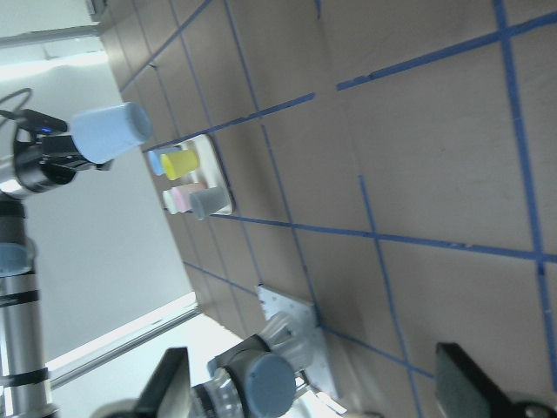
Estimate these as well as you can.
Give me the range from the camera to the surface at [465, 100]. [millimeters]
The camera is 450 mm from the surface at [465, 100].
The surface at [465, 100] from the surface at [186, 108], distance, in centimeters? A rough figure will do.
Around 81 cm.
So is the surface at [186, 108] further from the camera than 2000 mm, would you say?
no
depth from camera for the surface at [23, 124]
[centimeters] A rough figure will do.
Roughly 69 cm.
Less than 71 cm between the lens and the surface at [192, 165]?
no
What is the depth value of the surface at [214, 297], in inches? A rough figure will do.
The surface at [214, 297] sits about 59 in away.
